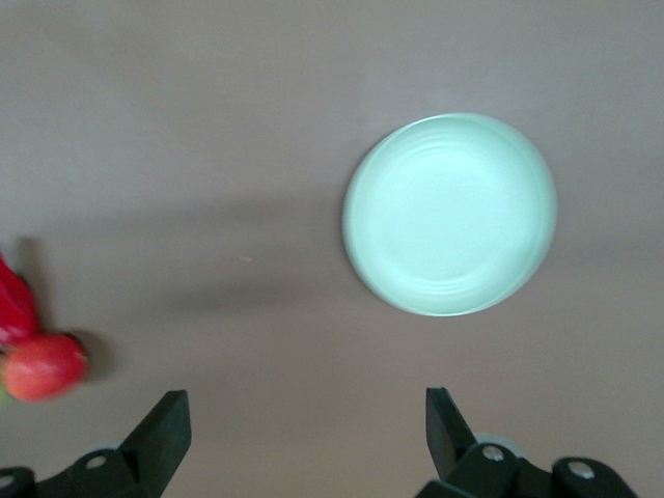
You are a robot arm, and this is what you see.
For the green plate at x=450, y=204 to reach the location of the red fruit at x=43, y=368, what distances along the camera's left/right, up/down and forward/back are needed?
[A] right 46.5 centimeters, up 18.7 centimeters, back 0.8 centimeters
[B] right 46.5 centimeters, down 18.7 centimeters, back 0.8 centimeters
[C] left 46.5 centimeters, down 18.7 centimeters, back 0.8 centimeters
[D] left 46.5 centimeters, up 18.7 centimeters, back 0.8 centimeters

C

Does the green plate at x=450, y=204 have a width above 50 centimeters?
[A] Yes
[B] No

B

